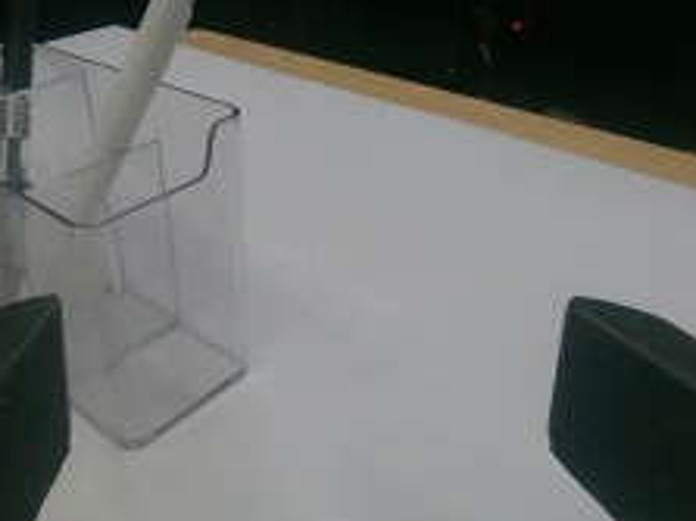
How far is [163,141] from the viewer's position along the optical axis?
22.7 cm

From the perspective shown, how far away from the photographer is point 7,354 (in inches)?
2.49

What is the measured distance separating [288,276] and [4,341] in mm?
243

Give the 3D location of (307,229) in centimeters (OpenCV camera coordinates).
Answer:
(-2.1, -1.6, 34.6)

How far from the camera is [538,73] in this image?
216.1cm

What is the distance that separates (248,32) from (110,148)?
1.48 meters

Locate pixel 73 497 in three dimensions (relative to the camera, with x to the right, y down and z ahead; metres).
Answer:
(-0.085, 0.074, 0.197)

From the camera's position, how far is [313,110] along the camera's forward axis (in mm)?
489

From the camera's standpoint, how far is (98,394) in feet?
0.68

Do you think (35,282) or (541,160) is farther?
(541,160)

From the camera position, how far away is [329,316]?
0.28 meters

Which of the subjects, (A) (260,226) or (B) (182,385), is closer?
(B) (182,385)

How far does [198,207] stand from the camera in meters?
0.20

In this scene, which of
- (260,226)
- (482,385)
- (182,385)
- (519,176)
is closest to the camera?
(182,385)

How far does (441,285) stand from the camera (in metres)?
0.31

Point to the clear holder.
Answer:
[92,213]

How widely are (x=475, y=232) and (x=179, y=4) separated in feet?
0.65

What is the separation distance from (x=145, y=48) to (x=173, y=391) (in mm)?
111
